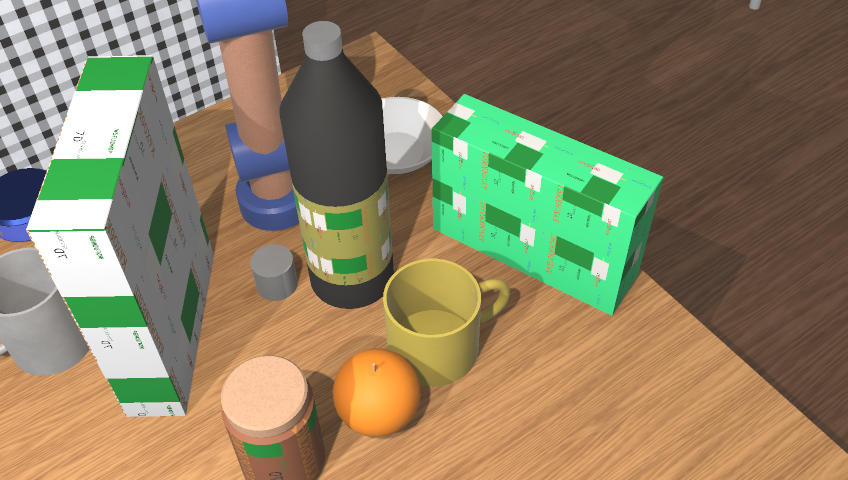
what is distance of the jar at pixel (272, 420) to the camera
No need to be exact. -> roughly 28 inches
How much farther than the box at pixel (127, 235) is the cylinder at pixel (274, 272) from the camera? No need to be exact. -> roughly 8 inches
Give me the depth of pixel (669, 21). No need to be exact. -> roughly 102 inches
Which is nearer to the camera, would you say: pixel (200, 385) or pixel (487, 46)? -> pixel (200, 385)
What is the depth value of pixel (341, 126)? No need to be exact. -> roughly 30 inches
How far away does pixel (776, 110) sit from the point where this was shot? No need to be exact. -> roughly 93 inches
